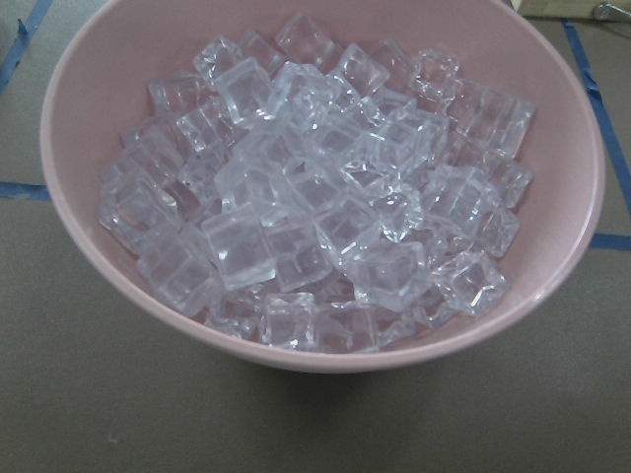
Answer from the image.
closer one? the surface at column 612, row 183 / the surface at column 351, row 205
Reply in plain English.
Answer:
Of the surface at column 351, row 205 and the surface at column 612, row 183, the one nearer the lens is the surface at column 351, row 205.
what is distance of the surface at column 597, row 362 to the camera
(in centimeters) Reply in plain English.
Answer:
The surface at column 597, row 362 has a depth from the camera of 23 cm.
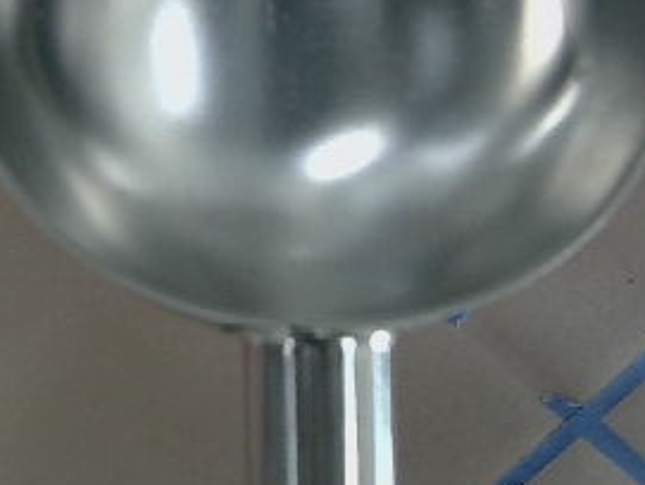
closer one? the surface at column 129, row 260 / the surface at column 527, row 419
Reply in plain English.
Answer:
Of the surface at column 527, row 419 and the surface at column 129, row 260, the one nearer the lens is the surface at column 129, row 260.
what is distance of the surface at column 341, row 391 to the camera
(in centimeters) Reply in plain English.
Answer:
The surface at column 341, row 391 has a depth from the camera of 13 cm.
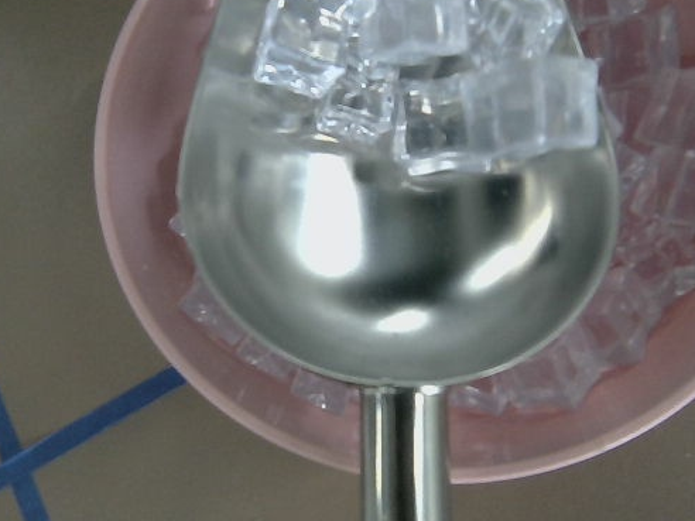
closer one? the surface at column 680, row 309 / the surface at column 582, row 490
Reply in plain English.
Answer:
Of the surface at column 582, row 490 and the surface at column 680, row 309, the one nearer the lens is the surface at column 680, row 309.
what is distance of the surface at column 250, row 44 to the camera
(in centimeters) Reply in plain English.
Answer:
The surface at column 250, row 44 has a depth from the camera of 16 cm.
